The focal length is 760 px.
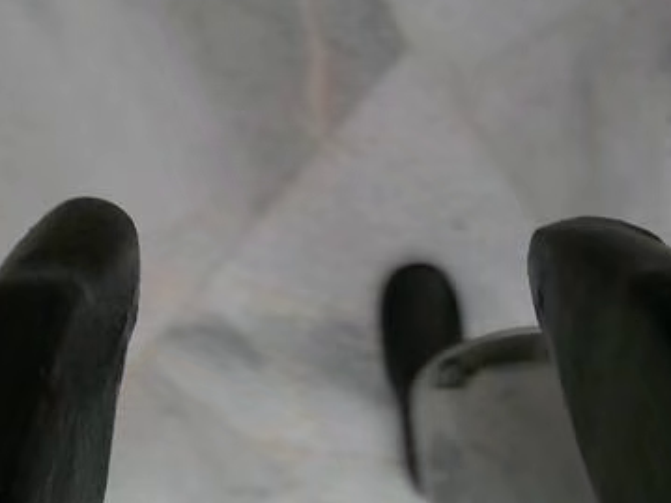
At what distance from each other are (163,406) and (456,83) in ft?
1.212

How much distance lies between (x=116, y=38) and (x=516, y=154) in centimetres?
35.4

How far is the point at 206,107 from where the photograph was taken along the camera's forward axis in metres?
0.633

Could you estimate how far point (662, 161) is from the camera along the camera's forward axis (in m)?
0.628

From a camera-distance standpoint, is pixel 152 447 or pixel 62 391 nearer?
pixel 62 391

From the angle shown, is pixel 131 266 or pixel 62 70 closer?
pixel 131 266

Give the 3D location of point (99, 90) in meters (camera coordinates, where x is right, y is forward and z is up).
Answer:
(-0.205, 0.635, 0.140)

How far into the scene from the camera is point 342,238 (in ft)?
2.089

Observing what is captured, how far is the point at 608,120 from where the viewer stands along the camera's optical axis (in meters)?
0.627

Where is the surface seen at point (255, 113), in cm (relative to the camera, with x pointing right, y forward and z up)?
(-6.9, 63.2, 11.8)

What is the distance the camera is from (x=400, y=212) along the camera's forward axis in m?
0.634

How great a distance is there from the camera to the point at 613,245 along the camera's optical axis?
89mm

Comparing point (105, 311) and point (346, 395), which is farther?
point (346, 395)

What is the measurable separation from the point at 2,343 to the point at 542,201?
602 mm

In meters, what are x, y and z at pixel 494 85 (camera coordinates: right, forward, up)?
(0.130, 0.626, 0.138)

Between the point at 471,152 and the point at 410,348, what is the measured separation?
0.553 feet

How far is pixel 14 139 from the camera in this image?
2.104 ft

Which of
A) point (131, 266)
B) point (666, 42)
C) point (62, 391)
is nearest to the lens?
point (62, 391)

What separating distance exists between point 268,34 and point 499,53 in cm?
19.4

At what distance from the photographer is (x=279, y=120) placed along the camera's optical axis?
0.632 meters

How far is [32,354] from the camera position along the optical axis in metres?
0.064

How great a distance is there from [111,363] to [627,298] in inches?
2.23

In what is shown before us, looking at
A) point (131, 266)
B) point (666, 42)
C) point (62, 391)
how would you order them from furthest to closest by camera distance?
point (666, 42) > point (131, 266) > point (62, 391)
